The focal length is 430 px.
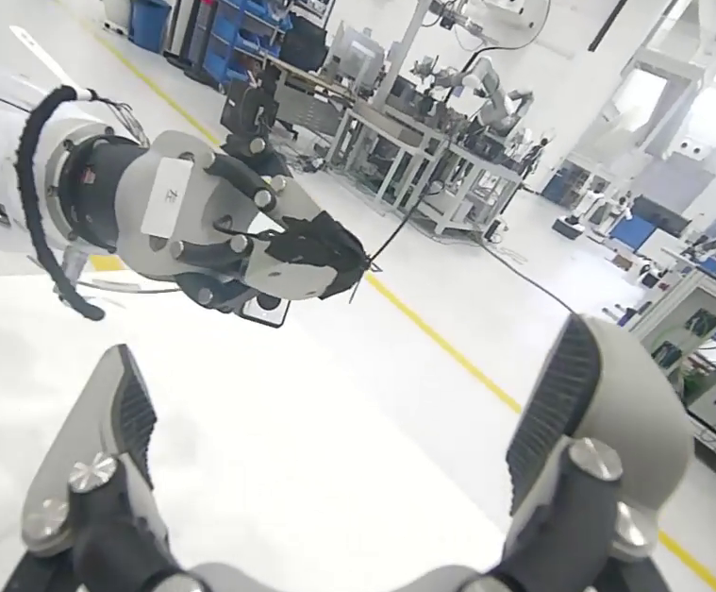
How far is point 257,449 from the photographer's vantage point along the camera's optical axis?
439 millimetres

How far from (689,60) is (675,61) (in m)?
0.156

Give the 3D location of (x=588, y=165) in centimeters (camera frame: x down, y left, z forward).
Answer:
(-171.0, -304.5, 581.5)

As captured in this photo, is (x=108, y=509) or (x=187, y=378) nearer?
(x=108, y=509)

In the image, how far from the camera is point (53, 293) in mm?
481

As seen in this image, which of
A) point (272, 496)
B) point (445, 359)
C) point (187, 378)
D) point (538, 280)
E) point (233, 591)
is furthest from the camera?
point (538, 280)

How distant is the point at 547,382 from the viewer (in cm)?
9.7

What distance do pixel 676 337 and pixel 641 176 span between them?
3925mm

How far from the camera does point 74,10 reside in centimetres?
420.1

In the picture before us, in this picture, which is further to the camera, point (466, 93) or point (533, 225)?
point (533, 225)

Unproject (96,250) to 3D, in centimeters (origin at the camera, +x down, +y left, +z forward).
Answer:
(-2.6, 15.2, 23.7)

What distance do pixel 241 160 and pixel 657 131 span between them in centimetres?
693.0

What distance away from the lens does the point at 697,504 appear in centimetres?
220.1

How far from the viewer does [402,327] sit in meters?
2.360

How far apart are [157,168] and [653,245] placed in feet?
21.916

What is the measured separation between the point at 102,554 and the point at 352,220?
3.341m

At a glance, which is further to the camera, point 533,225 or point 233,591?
point 533,225

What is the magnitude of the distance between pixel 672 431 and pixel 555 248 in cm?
593.6

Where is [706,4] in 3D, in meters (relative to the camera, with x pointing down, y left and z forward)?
(-3.323, -3.974, 5.174)

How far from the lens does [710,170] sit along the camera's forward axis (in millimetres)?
5373

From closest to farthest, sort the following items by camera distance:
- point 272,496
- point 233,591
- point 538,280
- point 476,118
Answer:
point 233,591 → point 272,496 → point 476,118 → point 538,280

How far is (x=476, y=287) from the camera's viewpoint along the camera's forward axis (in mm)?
3422

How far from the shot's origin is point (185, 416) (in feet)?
1.411
